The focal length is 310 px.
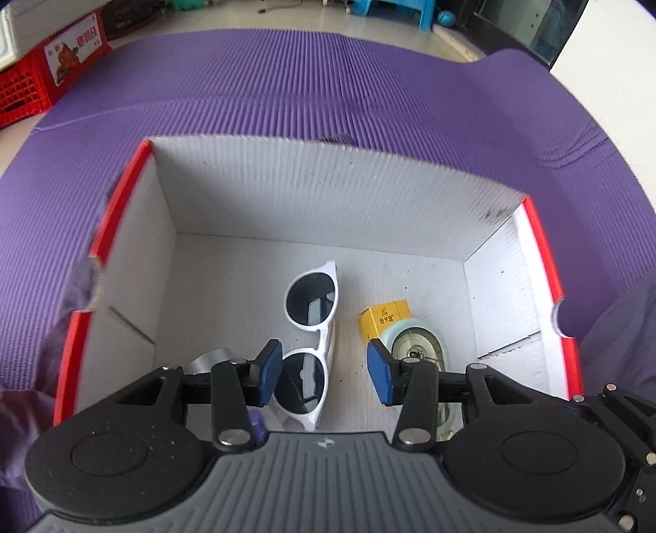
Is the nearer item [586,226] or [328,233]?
[328,233]

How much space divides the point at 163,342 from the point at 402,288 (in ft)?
0.674

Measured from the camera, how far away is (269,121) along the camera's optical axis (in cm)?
38.5

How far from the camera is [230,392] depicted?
0.078m

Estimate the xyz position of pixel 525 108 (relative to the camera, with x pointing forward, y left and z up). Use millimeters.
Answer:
(541, -479, 395)

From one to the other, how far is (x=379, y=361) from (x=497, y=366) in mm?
171

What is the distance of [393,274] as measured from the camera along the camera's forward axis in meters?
0.273

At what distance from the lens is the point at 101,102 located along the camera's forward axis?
37.7cm

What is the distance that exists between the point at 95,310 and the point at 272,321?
0.137 m

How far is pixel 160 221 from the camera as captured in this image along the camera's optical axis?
0.204 meters

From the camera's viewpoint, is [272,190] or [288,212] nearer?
[272,190]

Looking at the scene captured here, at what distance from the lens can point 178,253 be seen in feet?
0.799

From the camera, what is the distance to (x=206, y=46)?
51.7cm

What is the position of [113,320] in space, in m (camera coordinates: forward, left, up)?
(0.139, 0.117, -0.026)

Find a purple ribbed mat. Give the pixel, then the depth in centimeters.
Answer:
[329, 81], 47.4 centimeters

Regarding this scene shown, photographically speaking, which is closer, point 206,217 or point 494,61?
point 206,217

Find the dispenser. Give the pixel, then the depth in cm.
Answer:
(416, 347), 19.5 cm

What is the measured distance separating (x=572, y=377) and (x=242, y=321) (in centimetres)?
24.1

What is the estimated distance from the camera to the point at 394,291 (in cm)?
26.6
